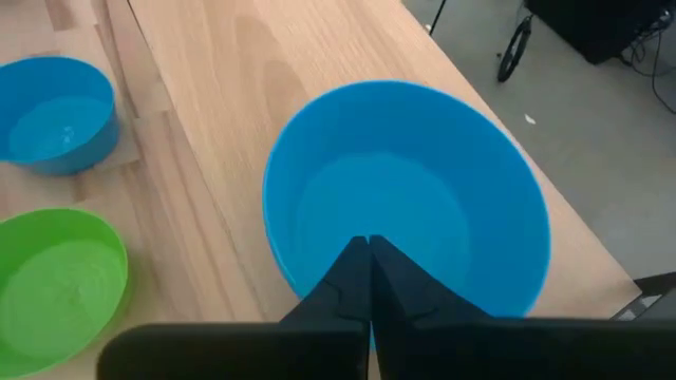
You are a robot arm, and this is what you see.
farther from viewpoint the spot at [70, 202] vs the blue bowl located at [407, 201]:
the spot at [70, 202]
nearer the camera, the spot at [358, 73] or the spot at [451, 190]:
the spot at [451, 190]
the spot at [467, 244] to the blue bowl located at [407, 201] dist:
3.7 cm
the spot at [517, 269]–the spot at [182, 317] distance:
25.9 cm
extra depth of the spot at [182, 317] over the spot at [570, 325]:
24.9 cm
nearer the camera, the spot at [517, 269] or the spot at [467, 244]:
the spot at [517, 269]
distance the spot at [451, 190] to the spot at [358, 73]:
10.5 cm
